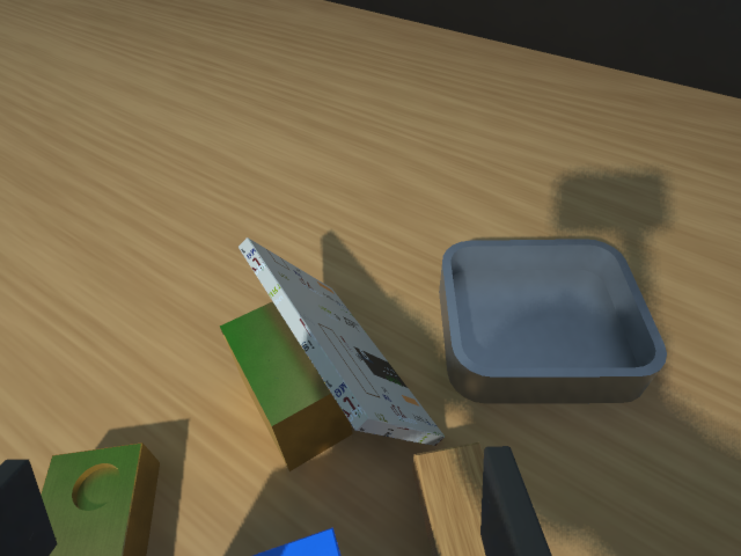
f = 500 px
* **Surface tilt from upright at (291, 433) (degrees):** 0
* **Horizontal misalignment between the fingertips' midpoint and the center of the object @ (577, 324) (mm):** 197
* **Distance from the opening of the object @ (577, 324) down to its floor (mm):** 24
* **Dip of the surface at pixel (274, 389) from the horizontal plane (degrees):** 0
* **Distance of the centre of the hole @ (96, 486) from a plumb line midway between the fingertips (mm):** 120
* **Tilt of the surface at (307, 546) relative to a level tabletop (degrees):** 0
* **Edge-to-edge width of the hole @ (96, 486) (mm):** 22
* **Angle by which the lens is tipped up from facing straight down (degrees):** 42
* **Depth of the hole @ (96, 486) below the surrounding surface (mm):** 5
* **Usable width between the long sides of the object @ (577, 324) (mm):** 93
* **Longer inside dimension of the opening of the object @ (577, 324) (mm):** 106
